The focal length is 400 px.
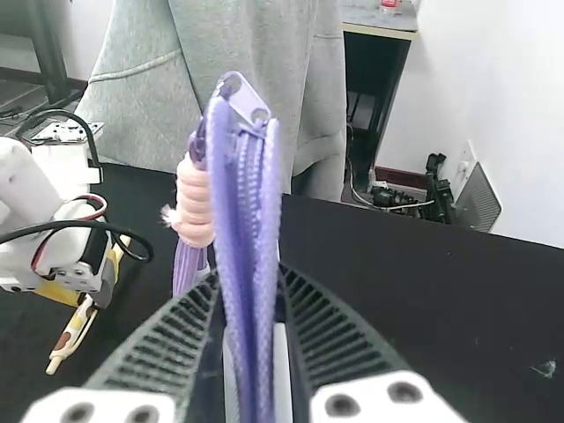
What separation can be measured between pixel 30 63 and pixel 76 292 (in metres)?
1.968

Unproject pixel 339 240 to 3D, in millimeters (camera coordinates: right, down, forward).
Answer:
(68, 36, 424)

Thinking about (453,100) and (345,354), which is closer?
(345,354)

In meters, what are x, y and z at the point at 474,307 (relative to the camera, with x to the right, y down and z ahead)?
(0.185, 0.095, 0.373)

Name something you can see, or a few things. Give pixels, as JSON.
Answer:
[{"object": "purple pouch", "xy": [242, 176]}]

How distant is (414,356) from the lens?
1.083 feet

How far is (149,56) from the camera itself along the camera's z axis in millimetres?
412

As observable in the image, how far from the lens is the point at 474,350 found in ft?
1.117

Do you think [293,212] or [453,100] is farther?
[453,100]

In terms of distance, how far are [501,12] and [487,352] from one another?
3.072ft

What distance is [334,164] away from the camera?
0.684m

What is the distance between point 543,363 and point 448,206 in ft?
2.607

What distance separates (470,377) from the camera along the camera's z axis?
321 mm

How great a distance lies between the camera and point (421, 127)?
4.153ft

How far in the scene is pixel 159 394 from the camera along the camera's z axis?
78 millimetres

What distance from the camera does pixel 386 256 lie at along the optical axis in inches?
16.23

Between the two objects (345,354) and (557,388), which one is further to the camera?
(557,388)

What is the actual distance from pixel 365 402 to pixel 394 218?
400mm
